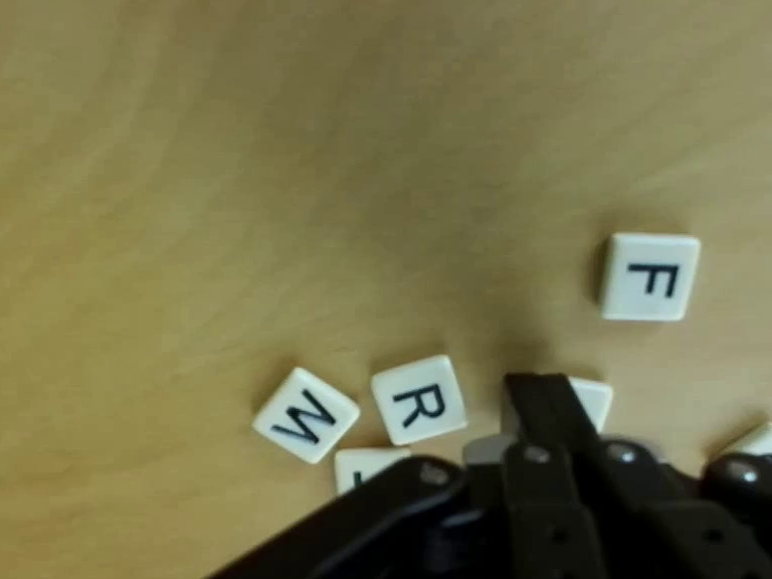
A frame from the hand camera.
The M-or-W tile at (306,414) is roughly 1.9 cm across.
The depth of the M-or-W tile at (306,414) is 16.7 cm.
